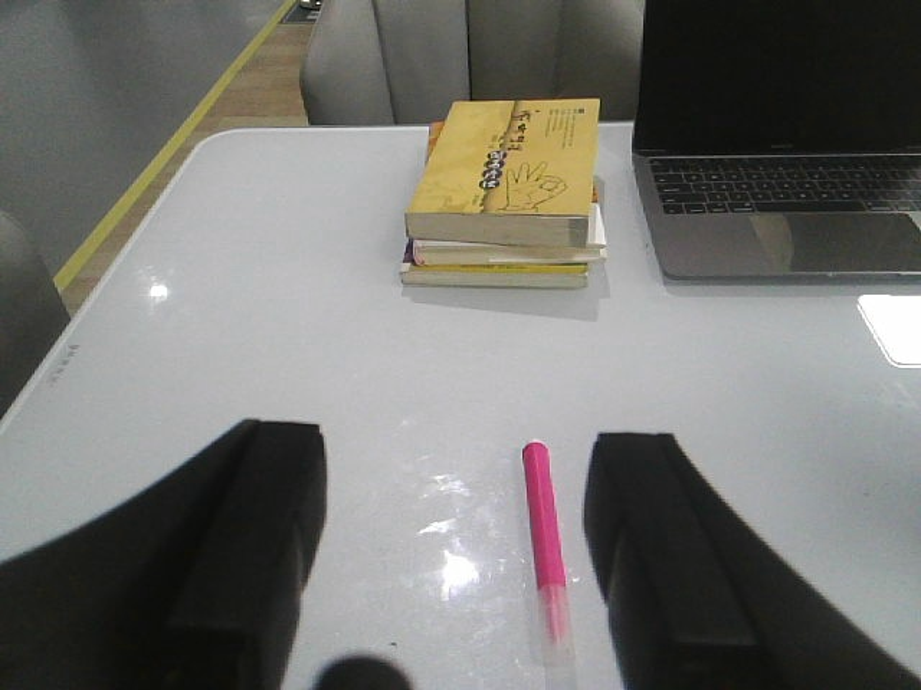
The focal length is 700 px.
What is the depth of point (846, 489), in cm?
41.9
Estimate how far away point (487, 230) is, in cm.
55.8
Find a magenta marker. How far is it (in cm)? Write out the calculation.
Location: (541, 506)
Endpoints: (533, 441), (561, 661)
Span in pixels = sqrt((561 - 533)**2 + (661 - 441)**2) = 222 px
Actual span ~ 12.3 cm
Depth = focal length * actual span / span in pixels = 700 * 12.3 / 222 = 38.8 cm
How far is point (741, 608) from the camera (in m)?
0.07
